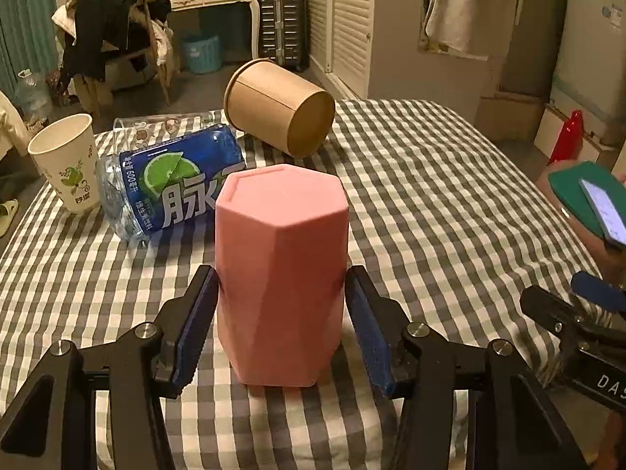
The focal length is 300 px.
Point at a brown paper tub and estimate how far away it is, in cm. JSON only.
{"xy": [268, 102], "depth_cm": 26.8}
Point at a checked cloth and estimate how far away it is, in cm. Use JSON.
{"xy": [451, 231], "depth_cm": 21.3}
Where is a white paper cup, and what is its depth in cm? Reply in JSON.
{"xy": [63, 150], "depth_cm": 20.4}
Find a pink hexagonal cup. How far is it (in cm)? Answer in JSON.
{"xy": [281, 219], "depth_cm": 9.9}
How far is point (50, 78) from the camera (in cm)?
188.1
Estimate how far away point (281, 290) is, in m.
0.105
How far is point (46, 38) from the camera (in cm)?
195.1
